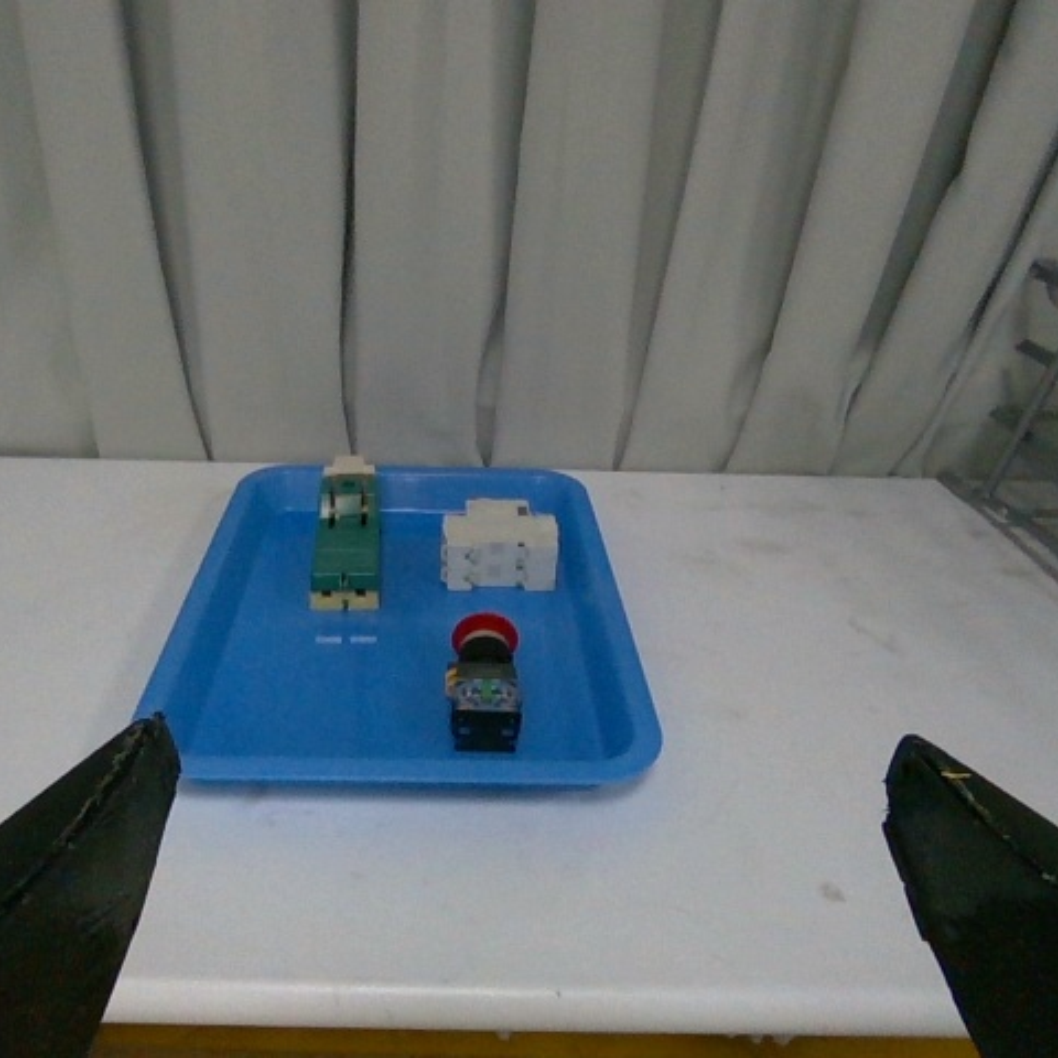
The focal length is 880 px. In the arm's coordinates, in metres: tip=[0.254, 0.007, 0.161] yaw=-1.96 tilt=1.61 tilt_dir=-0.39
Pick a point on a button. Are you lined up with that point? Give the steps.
Button: at (483, 682)
Spot straight below the gripper: below the image
Gap right in the image ≈ 0.021 m
Gap up in the image ≈ 0.292 m
Image right, in the arm's axes = (cos(yaw), sin(yaw)) = (cos(-1.96), sin(-1.96)) = (-0.379, -0.925)
Image up, in the arm's axes = (-sin(yaw), cos(yaw)) = (0.925, -0.379)
Move = gap right × image right + gap up × image up = 0.021 × (-0.379, -0.925) + 0.292 × (0.925, -0.379) = (0.262, -0.130) m
New position = tip + move = (0.254, 0.007) + (0.262, -0.130) = (0.516, -0.123) m
Distance to move = √(0.262² + (-0.130)²) = 0.292 m
Lined up (within 0.02 m)? 0.292 ≥ 0.02, so no
